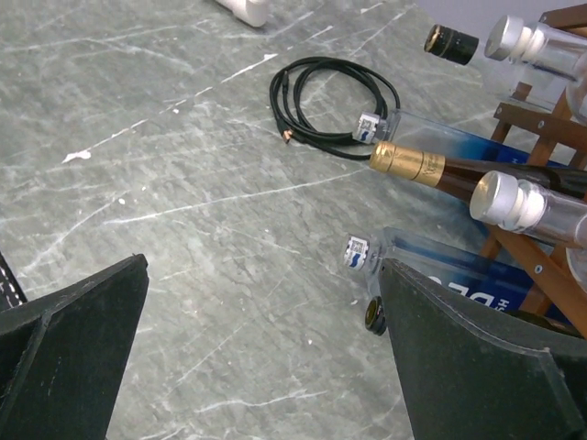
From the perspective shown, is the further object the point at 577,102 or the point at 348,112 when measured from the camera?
the point at 348,112

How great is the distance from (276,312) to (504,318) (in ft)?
1.18

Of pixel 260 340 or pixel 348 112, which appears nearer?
pixel 260 340

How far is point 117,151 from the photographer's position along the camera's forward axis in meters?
0.48

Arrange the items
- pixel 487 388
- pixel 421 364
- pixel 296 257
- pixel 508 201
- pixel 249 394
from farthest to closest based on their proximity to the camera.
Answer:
pixel 296 257, pixel 249 394, pixel 508 201, pixel 421 364, pixel 487 388

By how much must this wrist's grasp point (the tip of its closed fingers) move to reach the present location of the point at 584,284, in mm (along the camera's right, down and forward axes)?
(206, 25, 123)

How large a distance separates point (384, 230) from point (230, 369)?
212mm

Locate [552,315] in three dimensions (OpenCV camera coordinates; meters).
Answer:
(0.207, 0.077, 0.325)

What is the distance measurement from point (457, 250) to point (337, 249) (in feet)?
0.43

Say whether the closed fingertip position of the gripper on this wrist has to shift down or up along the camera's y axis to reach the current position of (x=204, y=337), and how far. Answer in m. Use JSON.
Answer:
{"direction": "down", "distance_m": 0.105}

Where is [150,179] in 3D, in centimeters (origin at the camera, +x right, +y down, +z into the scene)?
(-17.2, -4.9, 47.2)

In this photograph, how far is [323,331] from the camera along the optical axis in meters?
0.44

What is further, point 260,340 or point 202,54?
point 202,54

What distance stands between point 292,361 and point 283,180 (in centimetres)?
21.5

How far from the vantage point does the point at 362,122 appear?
1.472 feet

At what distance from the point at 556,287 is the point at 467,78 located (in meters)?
0.42

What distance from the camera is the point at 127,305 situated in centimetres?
13.1

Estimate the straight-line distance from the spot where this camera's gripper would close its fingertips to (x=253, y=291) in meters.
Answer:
0.30

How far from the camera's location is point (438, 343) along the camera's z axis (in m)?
0.10

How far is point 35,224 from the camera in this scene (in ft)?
1.40

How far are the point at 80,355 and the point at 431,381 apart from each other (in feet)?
0.29

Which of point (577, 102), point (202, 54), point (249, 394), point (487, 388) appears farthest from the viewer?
point (202, 54)

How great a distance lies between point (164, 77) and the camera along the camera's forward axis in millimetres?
532

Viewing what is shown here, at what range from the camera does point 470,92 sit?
2.006 ft

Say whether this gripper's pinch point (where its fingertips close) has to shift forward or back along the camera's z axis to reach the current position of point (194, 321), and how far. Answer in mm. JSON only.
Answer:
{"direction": "forward", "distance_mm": 268}

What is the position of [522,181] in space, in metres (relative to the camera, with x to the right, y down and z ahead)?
(0.145, -0.024, 0.258)

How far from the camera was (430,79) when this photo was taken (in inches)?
23.98
